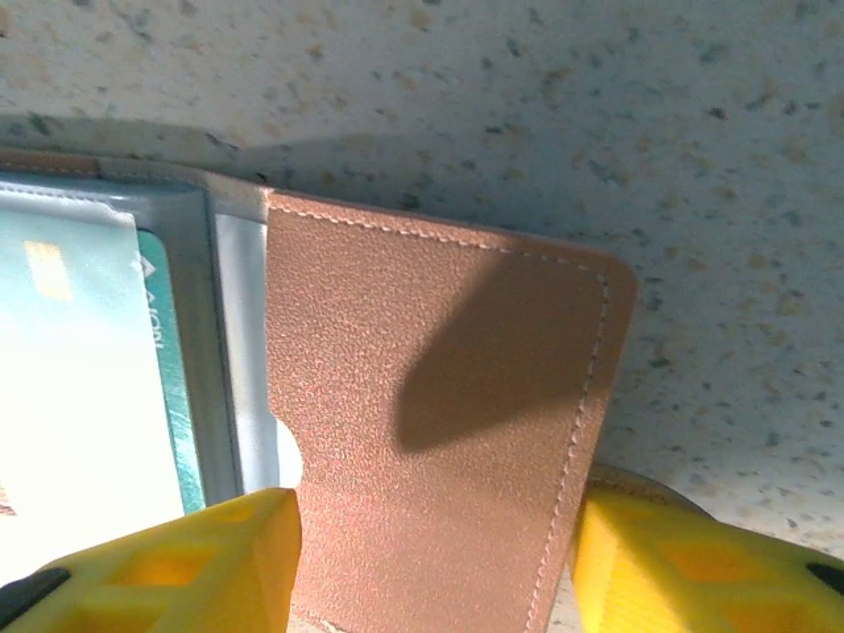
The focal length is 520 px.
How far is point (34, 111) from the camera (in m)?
0.101
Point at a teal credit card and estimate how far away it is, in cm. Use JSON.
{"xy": [153, 256], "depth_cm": 9.0}
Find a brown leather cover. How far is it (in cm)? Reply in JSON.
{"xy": [443, 355], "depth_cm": 8.2}
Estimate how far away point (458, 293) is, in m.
0.078
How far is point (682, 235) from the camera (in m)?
0.085
